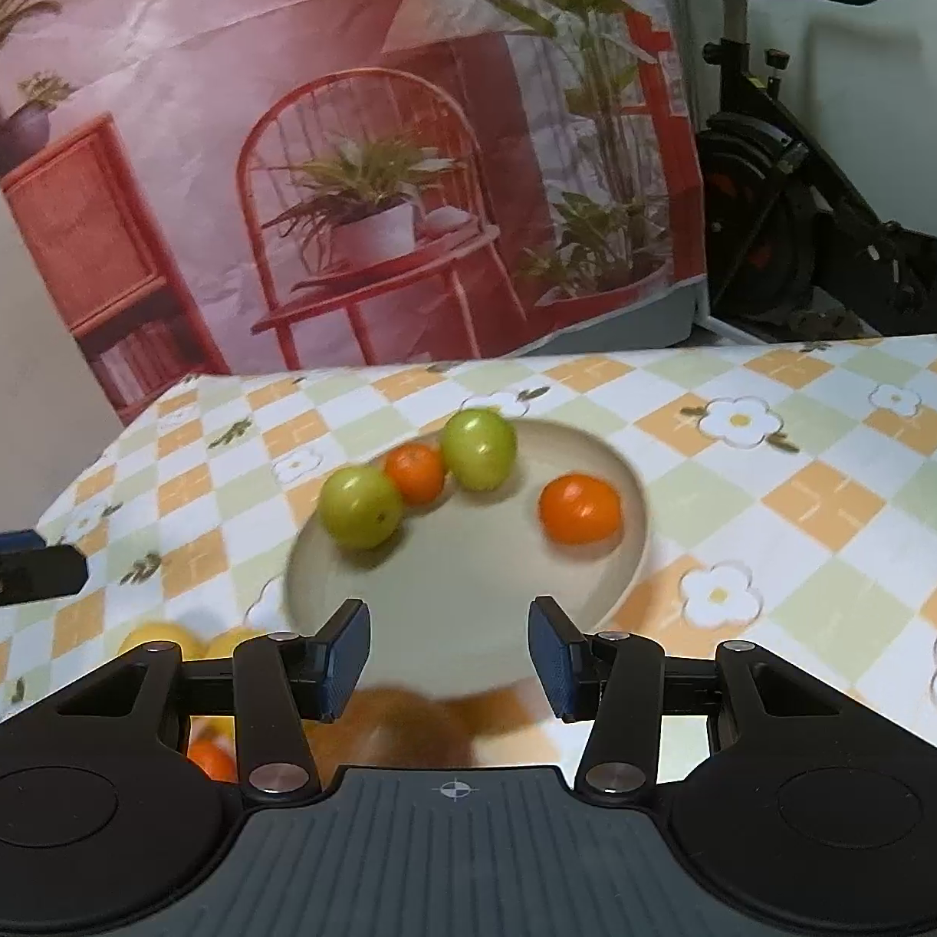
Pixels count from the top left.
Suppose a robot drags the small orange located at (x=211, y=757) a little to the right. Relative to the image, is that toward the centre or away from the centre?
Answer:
Toward the centre
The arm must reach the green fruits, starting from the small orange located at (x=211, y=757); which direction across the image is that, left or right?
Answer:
Right
